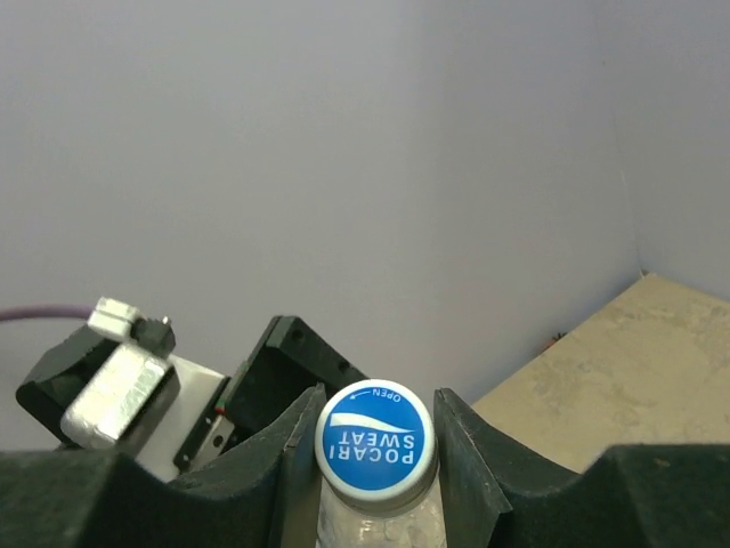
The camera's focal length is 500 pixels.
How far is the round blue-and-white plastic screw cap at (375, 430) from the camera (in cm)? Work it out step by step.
Actual size ≈ 3.0 cm
Opposite edges: (375, 379), (375, 515)
Size in the image = 515 − 379 = 136 px
Distance from the camera = focal length × actual size ÷ size in the image = 500 × 3.0 ÷ 136 = 11.0 cm
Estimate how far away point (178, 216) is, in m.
0.59
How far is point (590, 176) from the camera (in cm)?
80.8
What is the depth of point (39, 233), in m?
0.55
